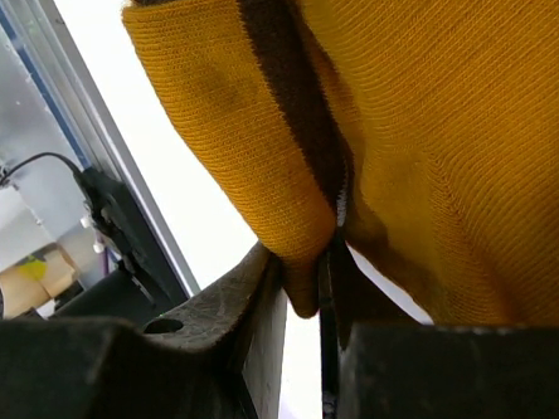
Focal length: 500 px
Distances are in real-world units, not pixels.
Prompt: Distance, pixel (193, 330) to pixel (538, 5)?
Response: 6.8 centimetres

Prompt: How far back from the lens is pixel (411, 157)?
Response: 9.4 centimetres

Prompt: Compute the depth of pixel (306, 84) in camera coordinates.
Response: 10.7 centimetres

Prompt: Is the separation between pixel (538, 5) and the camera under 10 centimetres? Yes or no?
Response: yes

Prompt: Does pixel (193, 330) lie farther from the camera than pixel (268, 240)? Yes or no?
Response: no

